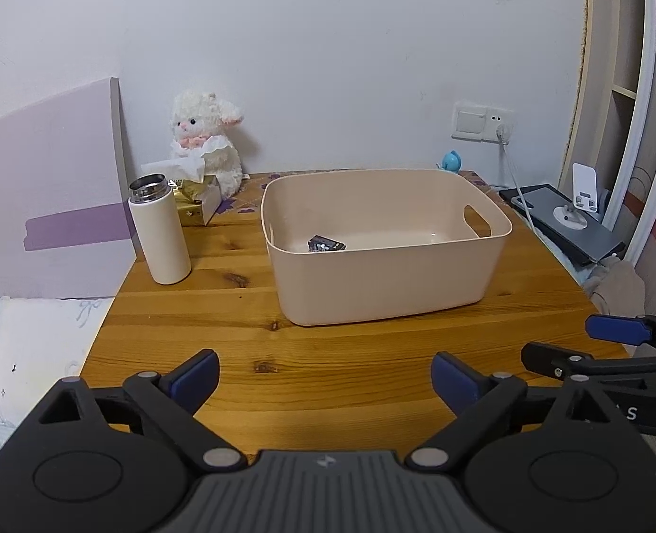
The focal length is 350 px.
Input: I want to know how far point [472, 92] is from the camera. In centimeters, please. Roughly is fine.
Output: 73cm
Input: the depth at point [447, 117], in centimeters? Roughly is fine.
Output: 77cm
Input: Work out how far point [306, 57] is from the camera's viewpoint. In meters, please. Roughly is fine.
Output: 0.67m
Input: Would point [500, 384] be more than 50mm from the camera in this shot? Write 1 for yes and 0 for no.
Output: 1
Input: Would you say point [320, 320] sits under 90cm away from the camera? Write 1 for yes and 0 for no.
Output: 1
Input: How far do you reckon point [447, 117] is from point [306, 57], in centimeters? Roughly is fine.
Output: 36cm
